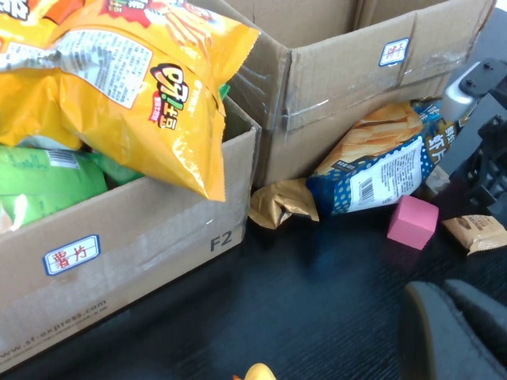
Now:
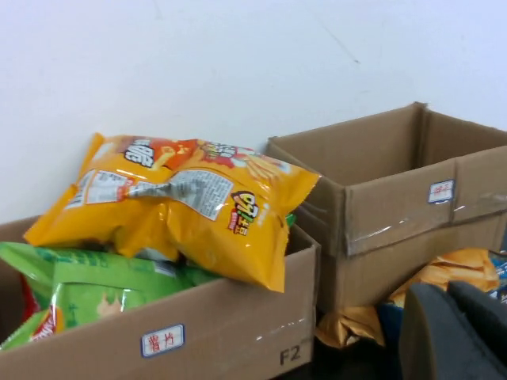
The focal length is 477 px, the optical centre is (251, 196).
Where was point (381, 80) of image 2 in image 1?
out of view
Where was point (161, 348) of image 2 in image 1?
[71, 263]
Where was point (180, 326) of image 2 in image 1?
[93, 237]
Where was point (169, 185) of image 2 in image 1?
[57, 54]
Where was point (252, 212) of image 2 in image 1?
[181, 95]
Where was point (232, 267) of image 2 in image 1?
[157, 168]
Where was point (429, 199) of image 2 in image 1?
[381, 62]
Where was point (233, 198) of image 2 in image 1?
[154, 75]
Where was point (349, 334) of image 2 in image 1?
[283, 212]
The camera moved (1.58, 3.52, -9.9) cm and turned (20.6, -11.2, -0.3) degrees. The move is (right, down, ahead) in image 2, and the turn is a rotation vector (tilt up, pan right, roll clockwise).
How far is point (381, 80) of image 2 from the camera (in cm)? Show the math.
In image 1: out of view, so can't triangulate
Estimated depth ≈ 72.0 cm
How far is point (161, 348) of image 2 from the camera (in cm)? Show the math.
In image 1: (71, 263)
Lens distortion: small
Corrected for the turn = (71, 263) rotated by (-20.6, 11.2, 0.3) degrees = (156, 446)
Shift in y = 446 - 348 = 98 px
Pixels from centre = 446 - 196 = 250 px
Depth = (focal length · move down - pixels from centre · move ahead) / shift = (477 · 3.52 - 250 · (-9.9)) / 98 = (1679.04 - (-2475)) / 98 = 4154.04 / 98 = 42.4 cm
